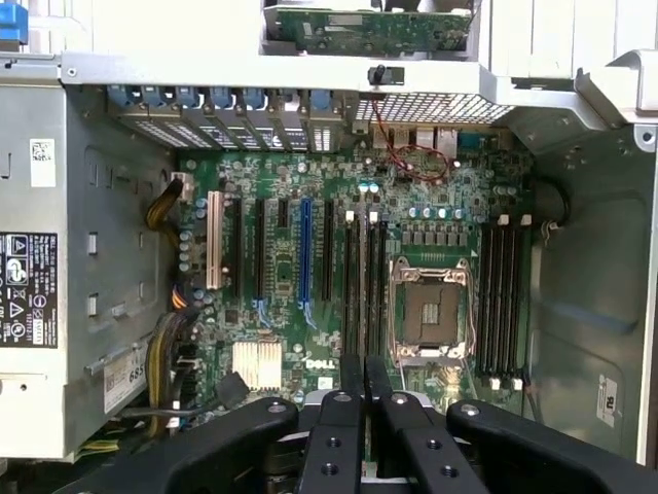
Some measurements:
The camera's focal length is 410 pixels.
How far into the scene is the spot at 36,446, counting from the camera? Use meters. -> 0.233
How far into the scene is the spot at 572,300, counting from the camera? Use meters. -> 0.317
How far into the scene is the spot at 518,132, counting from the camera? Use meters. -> 0.300
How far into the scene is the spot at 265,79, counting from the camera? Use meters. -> 0.214
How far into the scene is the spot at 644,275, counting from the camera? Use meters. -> 0.241
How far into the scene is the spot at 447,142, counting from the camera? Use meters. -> 0.338
